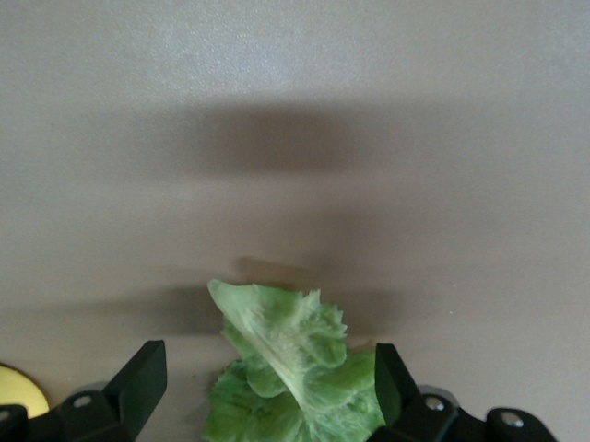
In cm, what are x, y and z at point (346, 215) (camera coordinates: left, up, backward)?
(-2.3, 0.4, -17.2)

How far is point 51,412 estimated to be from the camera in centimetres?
10.3

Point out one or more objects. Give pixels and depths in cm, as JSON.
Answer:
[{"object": "lettuce", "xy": [285, 368], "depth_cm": 16.9}]

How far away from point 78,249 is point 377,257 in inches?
5.77

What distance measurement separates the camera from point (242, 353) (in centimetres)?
18.8

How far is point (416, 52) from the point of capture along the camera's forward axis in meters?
0.15

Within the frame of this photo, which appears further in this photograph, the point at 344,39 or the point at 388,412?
the point at 344,39

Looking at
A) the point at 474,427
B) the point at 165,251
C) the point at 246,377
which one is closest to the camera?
the point at 474,427

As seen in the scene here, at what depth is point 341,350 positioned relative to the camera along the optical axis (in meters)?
0.18

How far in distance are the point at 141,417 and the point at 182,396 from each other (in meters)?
0.08

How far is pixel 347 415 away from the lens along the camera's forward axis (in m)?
0.20

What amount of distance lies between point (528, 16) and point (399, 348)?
0.560 feet

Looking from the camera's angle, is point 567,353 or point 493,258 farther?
point 567,353

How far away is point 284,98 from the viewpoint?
0.15 m

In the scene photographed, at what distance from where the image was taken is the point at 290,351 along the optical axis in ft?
0.55

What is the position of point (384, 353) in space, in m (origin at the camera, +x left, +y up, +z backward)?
(-0.034, -0.050, -0.137)

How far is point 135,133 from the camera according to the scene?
0.507 feet

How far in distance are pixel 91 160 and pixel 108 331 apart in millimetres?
91
